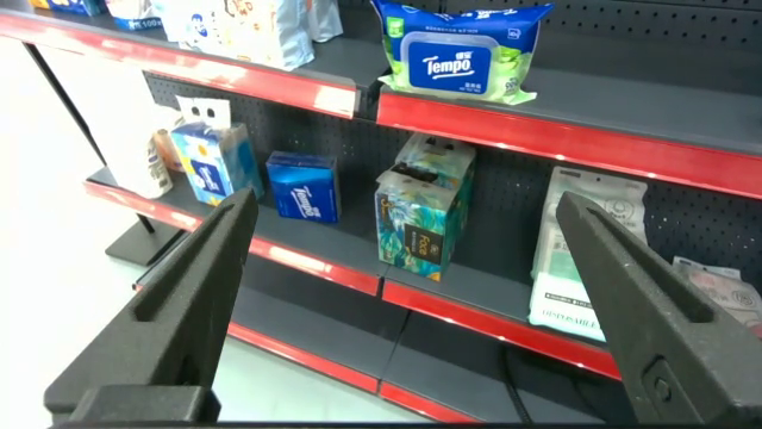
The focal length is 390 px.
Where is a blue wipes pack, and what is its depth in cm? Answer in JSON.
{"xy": [458, 55], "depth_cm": 43.8}
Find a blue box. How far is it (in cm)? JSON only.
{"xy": [303, 173], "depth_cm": 79.8}
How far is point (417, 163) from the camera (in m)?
0.707
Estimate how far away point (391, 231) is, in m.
0.722
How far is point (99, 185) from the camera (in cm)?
101.1
